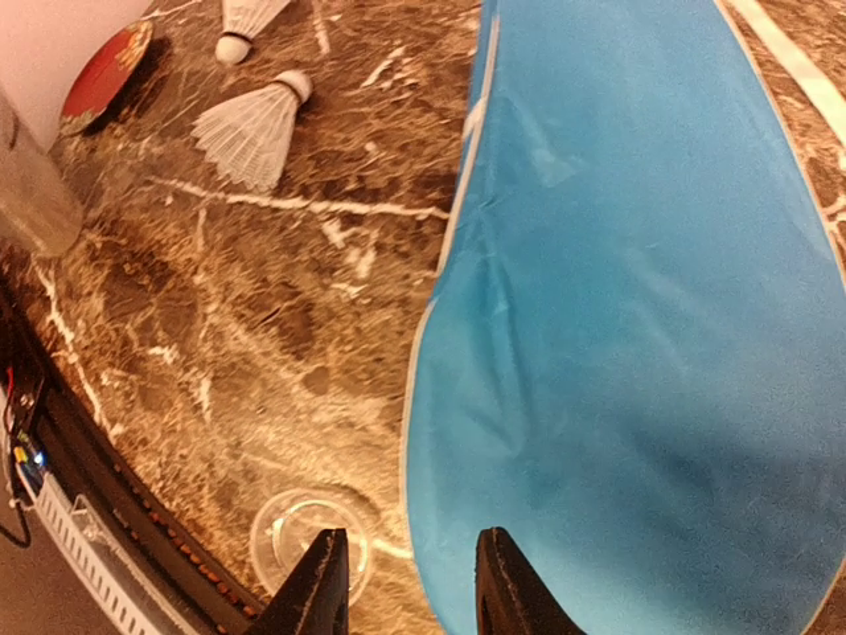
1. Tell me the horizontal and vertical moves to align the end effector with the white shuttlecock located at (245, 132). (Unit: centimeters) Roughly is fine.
It needs 10 cm to the left and 8 cm up.
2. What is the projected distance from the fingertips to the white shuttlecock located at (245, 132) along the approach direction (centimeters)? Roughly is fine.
19 cm forward.
